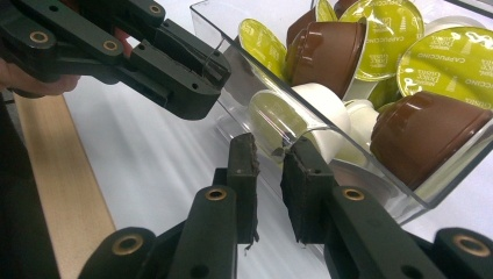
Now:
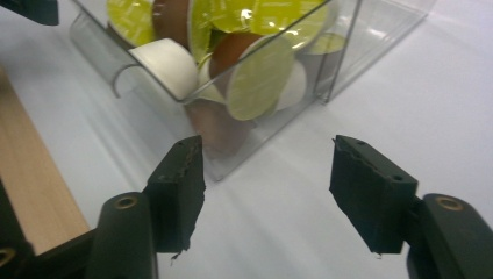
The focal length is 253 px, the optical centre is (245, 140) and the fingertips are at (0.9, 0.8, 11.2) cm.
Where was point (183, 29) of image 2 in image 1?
[344, 79]
